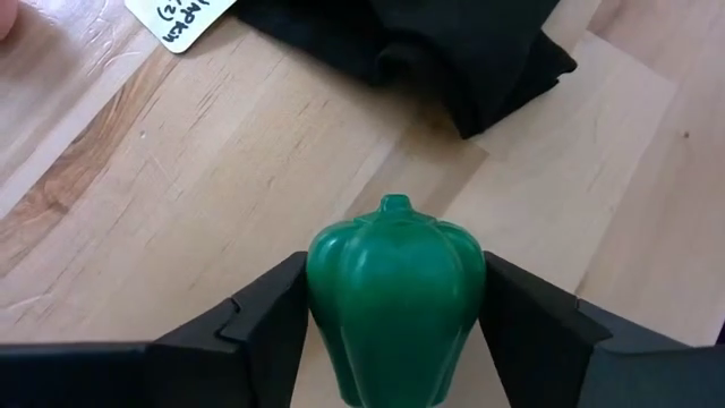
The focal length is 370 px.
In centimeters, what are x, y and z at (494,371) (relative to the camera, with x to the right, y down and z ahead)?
(4.3, 5.5, 12.2)

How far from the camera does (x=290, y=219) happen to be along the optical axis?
0.128 m

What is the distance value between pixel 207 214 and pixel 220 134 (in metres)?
0.030

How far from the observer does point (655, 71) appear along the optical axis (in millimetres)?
148

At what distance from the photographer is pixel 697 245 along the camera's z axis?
13.6 centimetres

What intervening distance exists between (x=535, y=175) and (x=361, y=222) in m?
0.077

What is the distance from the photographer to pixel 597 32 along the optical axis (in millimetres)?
149

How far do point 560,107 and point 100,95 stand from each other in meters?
0.174

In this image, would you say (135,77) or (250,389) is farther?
(135,77)

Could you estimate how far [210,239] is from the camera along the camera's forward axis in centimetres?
12.5

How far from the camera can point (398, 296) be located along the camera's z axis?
0.081 meters

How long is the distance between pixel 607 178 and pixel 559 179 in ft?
0.064

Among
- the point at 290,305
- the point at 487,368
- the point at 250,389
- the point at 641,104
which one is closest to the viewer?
the point at 250,389

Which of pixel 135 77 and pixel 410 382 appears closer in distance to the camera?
pixel 410 382

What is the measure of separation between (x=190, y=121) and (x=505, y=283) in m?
0.119

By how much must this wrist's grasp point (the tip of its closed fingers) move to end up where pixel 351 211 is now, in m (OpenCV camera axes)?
(-0.015, -0.018, 0.020)

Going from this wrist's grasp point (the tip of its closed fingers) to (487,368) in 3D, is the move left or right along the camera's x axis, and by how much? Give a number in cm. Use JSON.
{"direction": "right", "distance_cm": 3.1}

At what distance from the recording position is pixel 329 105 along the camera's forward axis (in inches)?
5.36

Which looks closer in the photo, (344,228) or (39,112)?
(344,228)

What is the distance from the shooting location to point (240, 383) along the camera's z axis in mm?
57

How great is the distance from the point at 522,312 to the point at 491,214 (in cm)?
5.9

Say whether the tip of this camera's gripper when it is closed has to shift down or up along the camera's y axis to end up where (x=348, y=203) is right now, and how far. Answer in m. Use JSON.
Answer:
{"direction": "up", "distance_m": 0.021}

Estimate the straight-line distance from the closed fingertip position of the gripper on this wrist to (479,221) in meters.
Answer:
0.041

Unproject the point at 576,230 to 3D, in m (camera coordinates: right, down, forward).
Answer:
(0.077, 0.008, 0.133)

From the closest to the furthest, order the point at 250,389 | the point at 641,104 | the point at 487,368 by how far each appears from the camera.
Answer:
the point at 250,389
the point at 487,368
the point at 641,104

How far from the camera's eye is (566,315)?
68 millimetres

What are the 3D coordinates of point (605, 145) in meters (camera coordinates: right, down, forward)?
(0.093, -0.024, 0.140)
